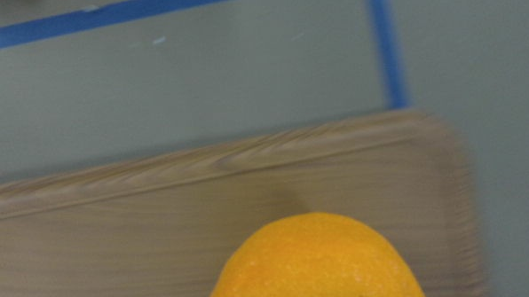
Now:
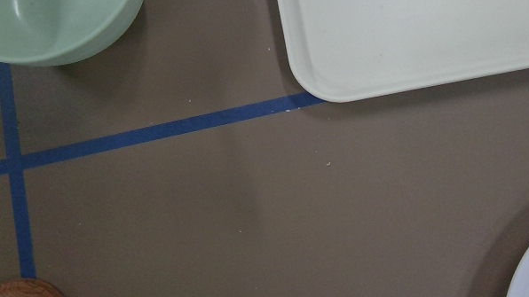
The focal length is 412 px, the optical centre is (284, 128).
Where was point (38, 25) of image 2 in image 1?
out of view
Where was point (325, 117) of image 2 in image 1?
out of view
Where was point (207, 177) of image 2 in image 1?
out of view
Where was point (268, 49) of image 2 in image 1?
out of view
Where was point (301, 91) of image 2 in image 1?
out of view
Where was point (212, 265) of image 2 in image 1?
out of view
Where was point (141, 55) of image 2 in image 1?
out of view
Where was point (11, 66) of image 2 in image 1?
out of view
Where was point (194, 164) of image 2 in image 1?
out of view
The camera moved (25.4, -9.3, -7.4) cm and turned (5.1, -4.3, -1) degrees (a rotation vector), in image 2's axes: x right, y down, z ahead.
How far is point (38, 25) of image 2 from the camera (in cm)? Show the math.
Match in image 1: out of view, so can't triangulate
Depth by eye ~ 28.1 cm
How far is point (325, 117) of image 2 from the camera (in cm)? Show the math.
Match in image 1: out of view, so can't triangulate
Depth by eye ~ 28.1 cm
